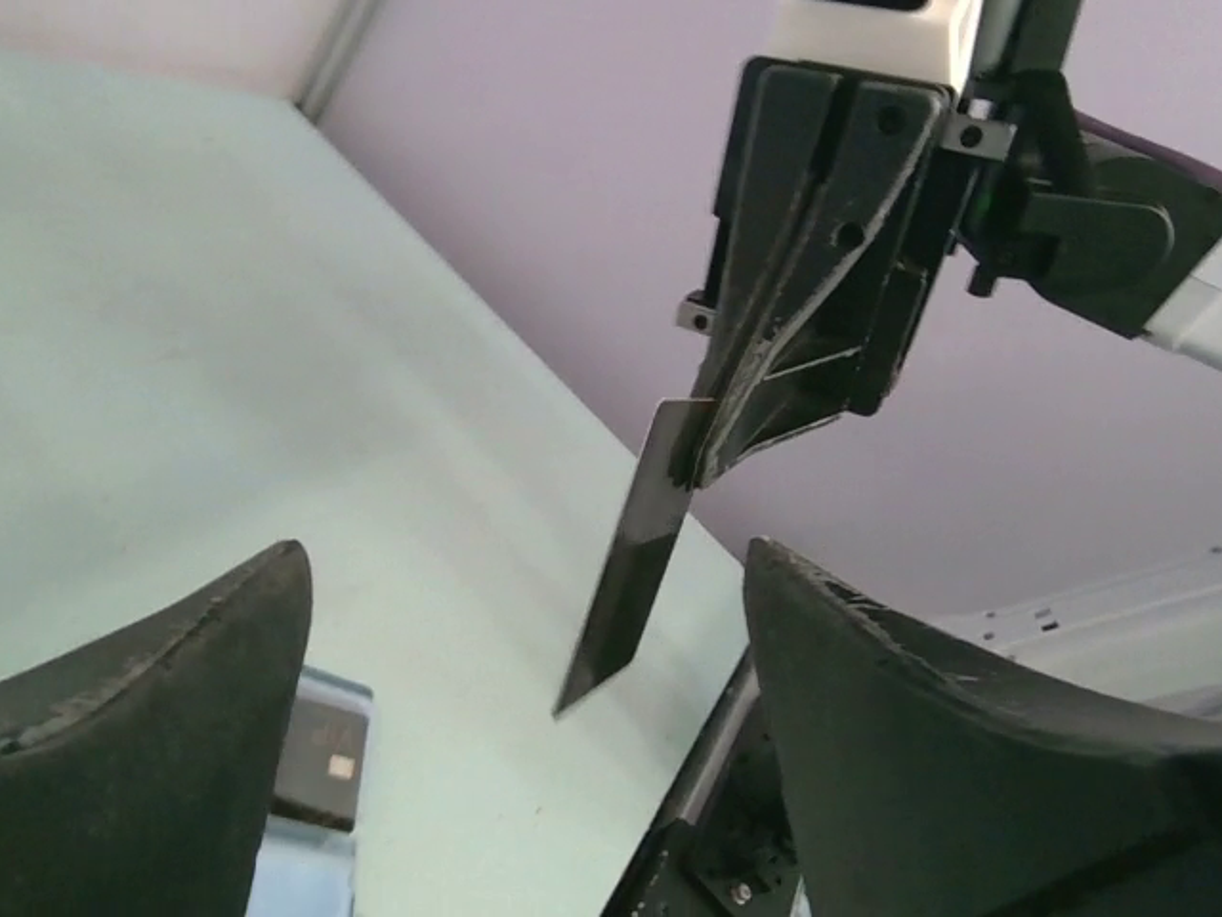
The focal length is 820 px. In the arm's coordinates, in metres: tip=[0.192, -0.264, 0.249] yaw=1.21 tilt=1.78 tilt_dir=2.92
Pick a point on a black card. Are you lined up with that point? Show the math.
Black card: at (638, 554)
Where the gripper would land if lowered vertically: below the image
Error right in the image: about 0.049 m
Error up in the image: about 0.049 m
Image right, in the arm's axes = (cos(yaw), sin(yaw)) = (cos(1.21), sin(1.21)) = (0.353, 0.936)
Image up, in the arm's axes = (-sin(yaw), cos(yaw)) = (-0.936, 0.353)
Move = error right * image right + error up * image up = 0.049 * (0.353, 0.936) + 0.049 * (-0.936, 0.353) = (-0.029, 0.063) m
New position = tip + move = (0.192, -0.264) + (-0.029, 0.063) = (0.163, -0.201) m
Distance to move = sqrt((-0.029)^2 + 0.063^2) = 0.069 m
Lined up (within 0.02 m)? 0.069 >= 0.02, so no
